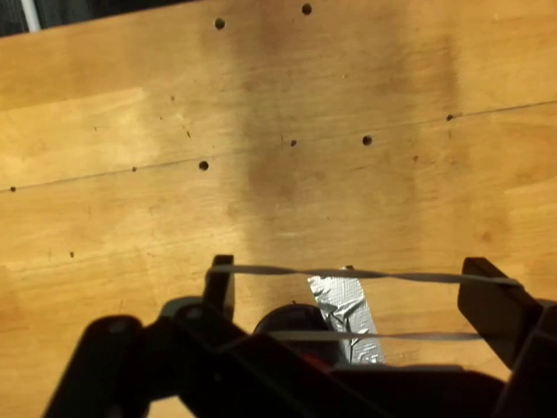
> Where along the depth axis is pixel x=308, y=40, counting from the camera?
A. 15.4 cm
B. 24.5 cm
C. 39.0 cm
C
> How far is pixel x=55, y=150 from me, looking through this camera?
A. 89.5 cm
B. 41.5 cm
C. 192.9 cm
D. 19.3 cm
B
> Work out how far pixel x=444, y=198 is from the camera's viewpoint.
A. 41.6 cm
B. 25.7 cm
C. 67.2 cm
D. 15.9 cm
A
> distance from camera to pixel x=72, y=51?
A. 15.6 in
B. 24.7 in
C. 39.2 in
A
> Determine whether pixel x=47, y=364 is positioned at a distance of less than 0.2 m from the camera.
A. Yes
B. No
B
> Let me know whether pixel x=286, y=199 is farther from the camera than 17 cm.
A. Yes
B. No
A
